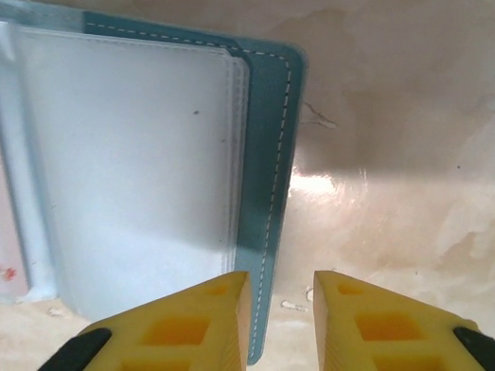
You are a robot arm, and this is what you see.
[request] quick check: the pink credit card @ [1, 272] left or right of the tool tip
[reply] Left
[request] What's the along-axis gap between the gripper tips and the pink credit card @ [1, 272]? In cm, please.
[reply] Roughly 2.4 centimetres
